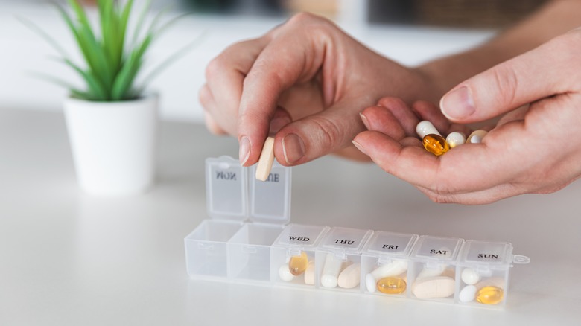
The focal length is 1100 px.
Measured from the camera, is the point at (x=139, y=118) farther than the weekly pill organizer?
Yes
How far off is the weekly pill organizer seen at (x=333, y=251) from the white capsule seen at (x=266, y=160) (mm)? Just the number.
60
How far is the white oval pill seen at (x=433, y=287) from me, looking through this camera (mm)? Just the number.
487
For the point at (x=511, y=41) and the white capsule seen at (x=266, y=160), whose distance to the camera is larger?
point at (x=511, y=41)
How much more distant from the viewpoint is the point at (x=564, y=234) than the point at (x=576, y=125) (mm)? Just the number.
80
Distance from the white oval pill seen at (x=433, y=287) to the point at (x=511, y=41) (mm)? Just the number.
318
